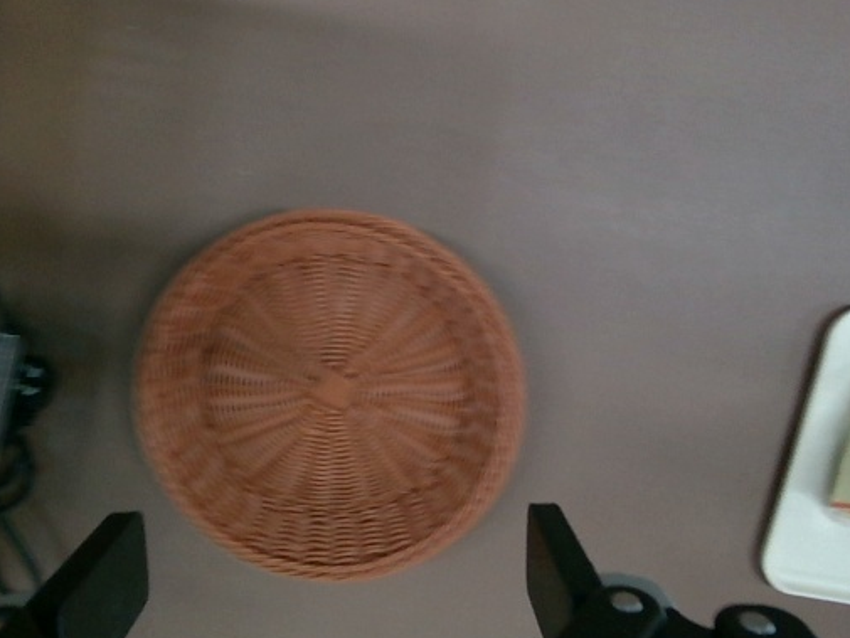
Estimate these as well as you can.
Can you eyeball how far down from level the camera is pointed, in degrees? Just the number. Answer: 80
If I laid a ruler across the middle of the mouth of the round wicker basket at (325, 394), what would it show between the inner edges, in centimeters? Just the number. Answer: 27.3
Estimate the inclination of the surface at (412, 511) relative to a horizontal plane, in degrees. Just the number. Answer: 46
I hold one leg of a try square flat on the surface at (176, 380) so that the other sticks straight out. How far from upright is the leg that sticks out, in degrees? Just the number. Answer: 54
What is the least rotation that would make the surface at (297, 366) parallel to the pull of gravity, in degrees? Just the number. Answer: 89
